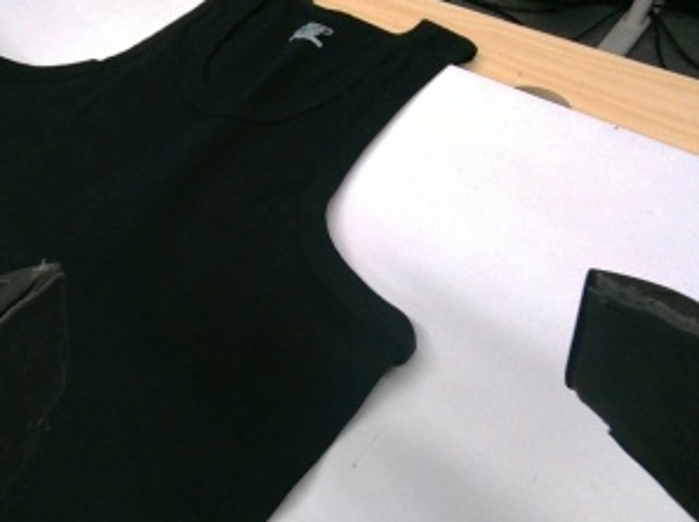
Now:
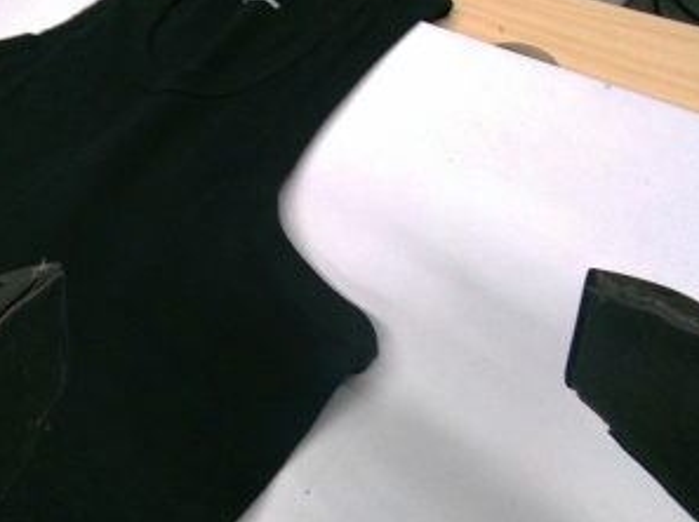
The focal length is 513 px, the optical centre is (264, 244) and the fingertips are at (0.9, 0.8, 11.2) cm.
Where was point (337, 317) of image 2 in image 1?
[380, 317]
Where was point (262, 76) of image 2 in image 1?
[308, 106]
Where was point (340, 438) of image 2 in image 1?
[383, 420]
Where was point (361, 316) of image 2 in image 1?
[401, 316]
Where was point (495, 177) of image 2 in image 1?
[516, 203]
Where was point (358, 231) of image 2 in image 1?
[396, 245]
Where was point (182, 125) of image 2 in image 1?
[237, 147]
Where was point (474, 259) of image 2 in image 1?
[498, 273]
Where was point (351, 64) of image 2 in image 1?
[389, 99]
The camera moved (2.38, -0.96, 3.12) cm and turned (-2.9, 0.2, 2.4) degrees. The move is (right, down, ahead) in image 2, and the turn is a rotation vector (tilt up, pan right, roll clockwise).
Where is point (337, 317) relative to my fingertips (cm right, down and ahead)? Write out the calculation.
In image 1: (380, 317)
Lens distortion: small
With the camera's turn undone = (380, 317) rotated by (2.9, -0.2, -2.4) degrees = (380, 286)
Disparity in x = 380 - 337 = 43 px
Pixels from centre = 380 - 264 = 116 px
Depth = (focal length × move right - pixels from centre × move ahead) / disparity = (513 × 2.38 - 116 × 3.12) / 43 = (1220.94 - 361.92) / 43 = 859.02 / 43 = 20.0 cm
Right of the camera = (x - centre x) × depth / focal length = (337 - 264) × 20.0 / 513 = 2.8 cm
Down from the camera = (y - centre y) × depth / focal length = (317 - 244) × 20.0 / 513 = 2.8 cm
Offset = (right, down, depth) - fingertips = (2.8, 2.8, 20.0) - (0.9, 0.8, 11.2) = (1.9, 2.0, 8.8) cm
Is that point where the fingertips would close? no
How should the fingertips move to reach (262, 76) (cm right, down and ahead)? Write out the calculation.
In image 1: (308, 106)
Lens distortion: small
With the camera's turn undone = (308, 106) rotated by (2.9, -0.2, -2.4) degrees = (300, 76)
Disparity in x = 300 - 262 = 38 px
Pixels from centre = 300 - 264 = 36 px
Depth = (focal length × move right - pixels from centre × move ahead) / disparity = (513 × 2.38 - 36 × 3.12) / 38 = (1220.94 - 112.32) / 38 = 1108.62 / 38 = 29.2 cm
Right of the camera = (x - centre x) × depth / focal length = (262 - 264) × 29.2 / 513 = -0.1 cm
Down from the camera = (y - centre y) × depth / focal length = (76 - 244) × 29.2 / 513 = -9.6 cm
Offset = (right, down, depth) - fingertips = (-0.1, -9.6, 29.2) - (0.9, 0.8, 11.2) = (-1.0, -10.4, 18.0) cm
Is that point where the fingertips would close? no
